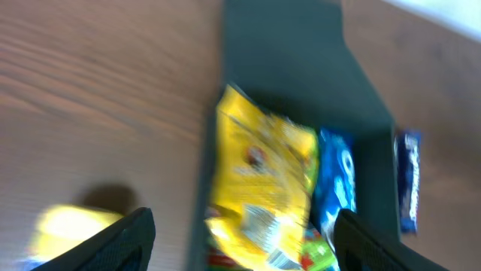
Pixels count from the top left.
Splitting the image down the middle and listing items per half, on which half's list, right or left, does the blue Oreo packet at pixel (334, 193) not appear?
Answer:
left
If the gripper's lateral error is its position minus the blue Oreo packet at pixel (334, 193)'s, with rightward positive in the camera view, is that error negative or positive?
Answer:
negative
